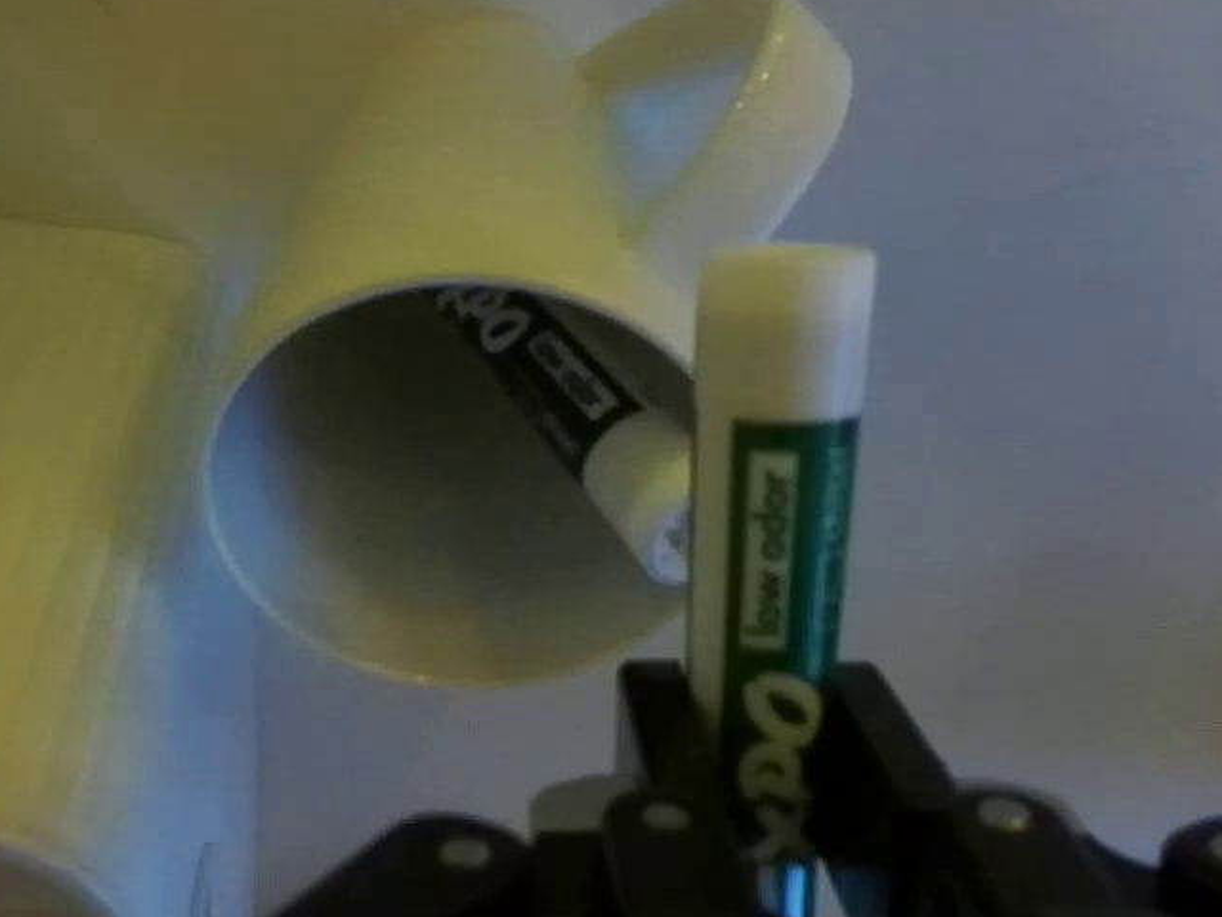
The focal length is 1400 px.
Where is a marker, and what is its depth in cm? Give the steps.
Location: (787, 297)
Endpoints: (736, 815), (790, 245)
Size in the image = sqrt((790 - 736)^2 + (815 - 245)^2) = 573 px
Actual size ≈ 6.4 cm
Depth = focal length * actual size / size in the image = 1400 * 6.4 / 573 = 15.6 cm
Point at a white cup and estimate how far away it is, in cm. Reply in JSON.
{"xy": [422, 549], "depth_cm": 25.2}
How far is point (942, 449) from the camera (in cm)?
33.9
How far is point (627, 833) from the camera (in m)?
0.125
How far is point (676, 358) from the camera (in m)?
0.193
